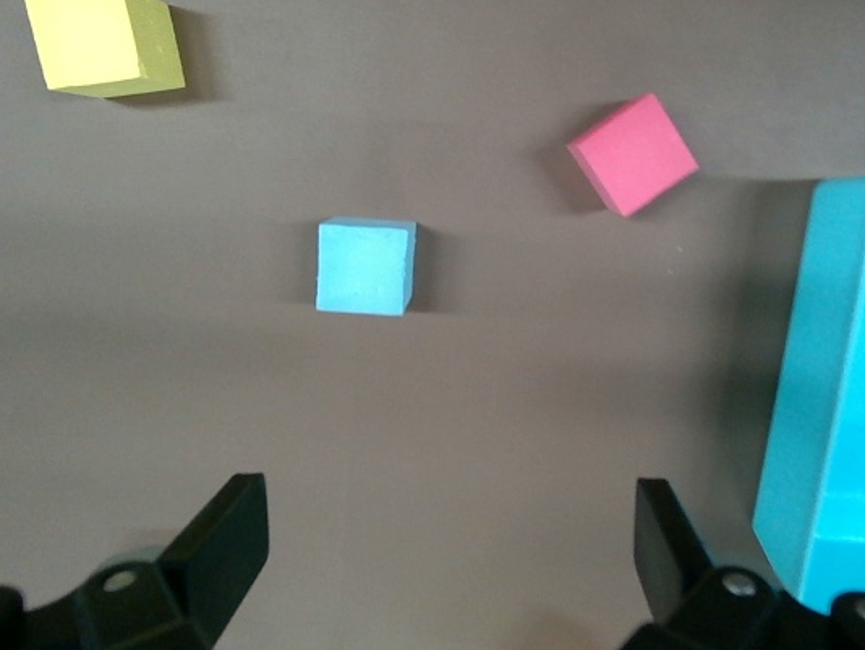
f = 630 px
object width the blue block @ (366, 256): 6.3 cm
the blue block @ (366, 256) camera depth: 43.0 cm
